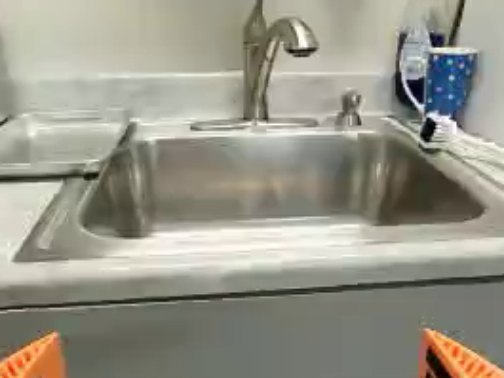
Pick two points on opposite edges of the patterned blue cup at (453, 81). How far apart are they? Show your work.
Physical size ≈ 8.4 cm
Edges: (426, 78), (471, 84)
Size in the image = √((471 − 426)² + (84 − 78)²) = 45 px
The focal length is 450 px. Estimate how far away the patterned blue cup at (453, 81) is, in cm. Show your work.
Depth = focal length × physical size / size in the image = 450 × 8.4 / 45 = 84.0 cm
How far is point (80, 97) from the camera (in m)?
0.95
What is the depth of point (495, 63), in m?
0.81
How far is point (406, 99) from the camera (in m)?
0.97
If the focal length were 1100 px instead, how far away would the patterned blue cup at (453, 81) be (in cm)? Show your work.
Depth = focal length × physical size / size in the image = 1100 × 8.4 / 45 = 205.3 cm
